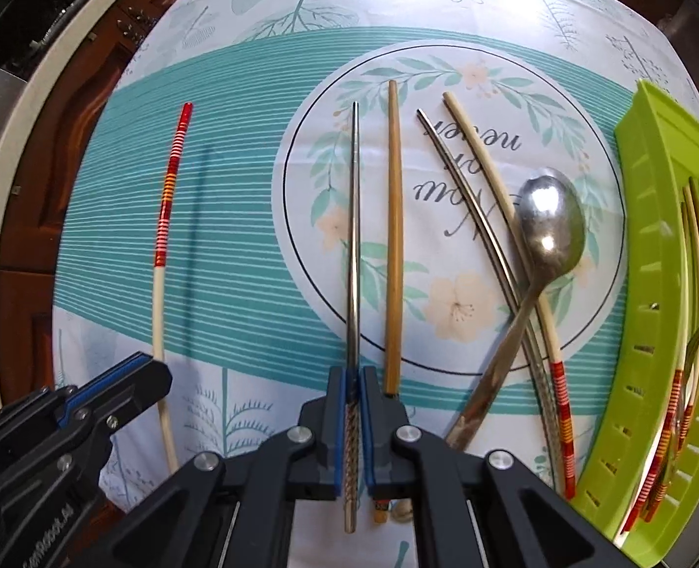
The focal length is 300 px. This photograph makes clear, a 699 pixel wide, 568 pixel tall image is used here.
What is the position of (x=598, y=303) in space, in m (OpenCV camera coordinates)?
(0.129, 0.008, 0.117)

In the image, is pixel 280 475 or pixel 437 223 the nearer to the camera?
pixel 280 475

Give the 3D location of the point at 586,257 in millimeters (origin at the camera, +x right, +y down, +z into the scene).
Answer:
(122, -15, 120)

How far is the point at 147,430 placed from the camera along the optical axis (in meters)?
0.157

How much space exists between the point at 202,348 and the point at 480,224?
15.8cm

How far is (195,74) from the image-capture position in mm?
175

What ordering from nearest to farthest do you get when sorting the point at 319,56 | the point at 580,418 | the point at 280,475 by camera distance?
the point at 280,475, the point at 580,418, the point at 319,56

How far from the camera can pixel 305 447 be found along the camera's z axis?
7.2 cm

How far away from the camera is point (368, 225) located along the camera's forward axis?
141 millimetres

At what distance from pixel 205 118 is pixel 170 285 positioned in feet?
0.378

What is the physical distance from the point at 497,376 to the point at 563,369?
0.134ft

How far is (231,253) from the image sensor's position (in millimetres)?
152

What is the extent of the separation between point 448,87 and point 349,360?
159 millimetres

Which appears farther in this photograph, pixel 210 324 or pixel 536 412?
pixel 210 324

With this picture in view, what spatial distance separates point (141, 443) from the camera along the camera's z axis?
157mm

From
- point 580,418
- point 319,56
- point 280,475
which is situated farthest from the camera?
point 319,56

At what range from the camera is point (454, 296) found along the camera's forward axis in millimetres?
131

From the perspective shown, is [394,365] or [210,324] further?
[210,324]

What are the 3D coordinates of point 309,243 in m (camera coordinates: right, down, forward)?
(-0.020, -0.020, 0.145)

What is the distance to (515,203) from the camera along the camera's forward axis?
12.9 cm

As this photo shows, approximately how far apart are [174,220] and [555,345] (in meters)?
0.222

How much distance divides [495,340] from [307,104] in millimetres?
162

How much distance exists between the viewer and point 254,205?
15.2 cm
